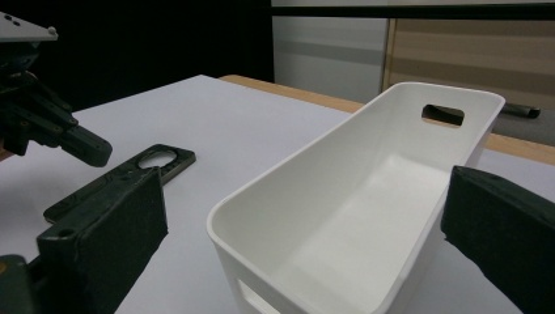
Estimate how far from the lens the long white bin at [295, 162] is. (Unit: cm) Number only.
20.0
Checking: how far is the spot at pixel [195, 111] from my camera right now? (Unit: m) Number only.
0.544
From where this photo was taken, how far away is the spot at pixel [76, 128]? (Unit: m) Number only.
0.272
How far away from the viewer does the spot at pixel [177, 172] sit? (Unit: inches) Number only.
14.0
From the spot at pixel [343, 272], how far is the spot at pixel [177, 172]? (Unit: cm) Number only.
23.3
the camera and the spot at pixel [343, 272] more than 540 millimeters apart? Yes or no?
No.
